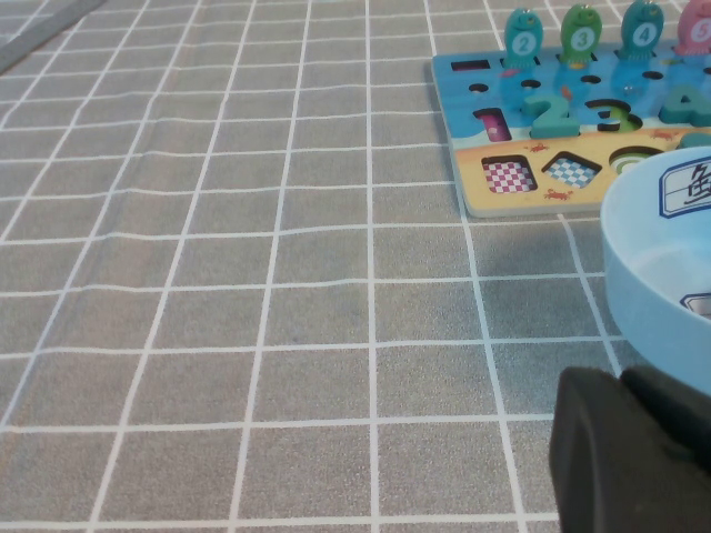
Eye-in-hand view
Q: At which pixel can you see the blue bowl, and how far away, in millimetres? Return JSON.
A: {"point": [656, 255], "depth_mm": 318}
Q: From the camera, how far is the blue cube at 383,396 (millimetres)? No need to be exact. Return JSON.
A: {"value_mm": null}
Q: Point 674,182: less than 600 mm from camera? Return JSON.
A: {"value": true}
